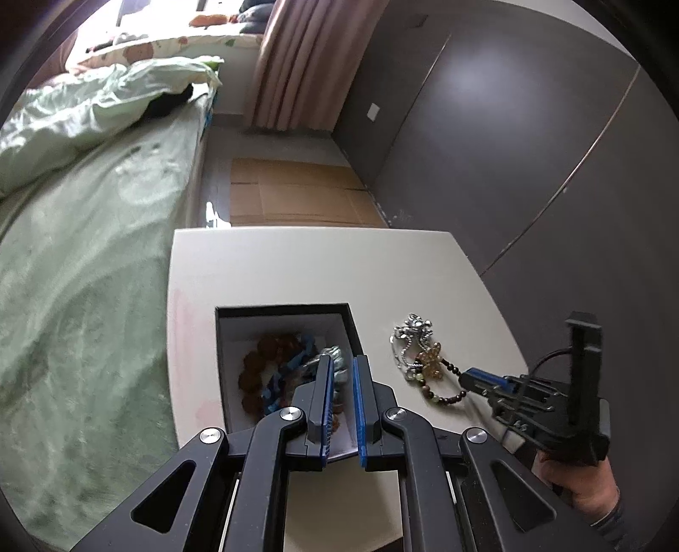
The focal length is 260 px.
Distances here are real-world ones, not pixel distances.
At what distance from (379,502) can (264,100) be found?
1.67 meters

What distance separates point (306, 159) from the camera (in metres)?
1.30

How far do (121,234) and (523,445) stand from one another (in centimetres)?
57.6

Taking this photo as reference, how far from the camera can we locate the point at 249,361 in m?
0.20

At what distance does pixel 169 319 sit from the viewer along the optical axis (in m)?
0.20

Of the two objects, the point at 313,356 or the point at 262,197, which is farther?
the point at 262,197

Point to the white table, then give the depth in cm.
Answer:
[297,263], 28.8 cm

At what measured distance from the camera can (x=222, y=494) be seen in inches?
1.87

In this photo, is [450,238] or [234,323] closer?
[234,323]

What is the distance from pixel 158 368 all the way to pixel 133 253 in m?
0.14

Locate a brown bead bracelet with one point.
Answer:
(259, 361)

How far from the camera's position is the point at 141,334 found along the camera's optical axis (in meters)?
0.19

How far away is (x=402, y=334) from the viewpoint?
0.911ft

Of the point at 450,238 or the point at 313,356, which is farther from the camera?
the point at 450,238

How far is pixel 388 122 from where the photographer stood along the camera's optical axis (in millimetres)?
1042

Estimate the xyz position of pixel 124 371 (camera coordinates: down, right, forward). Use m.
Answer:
(0.065, -0.185, 0.158)

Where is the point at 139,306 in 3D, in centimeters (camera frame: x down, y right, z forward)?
(1.1, -19.6, 19.8)

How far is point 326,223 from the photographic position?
103.0 cm

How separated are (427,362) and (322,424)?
0.704ft

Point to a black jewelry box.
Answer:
(283, 309)
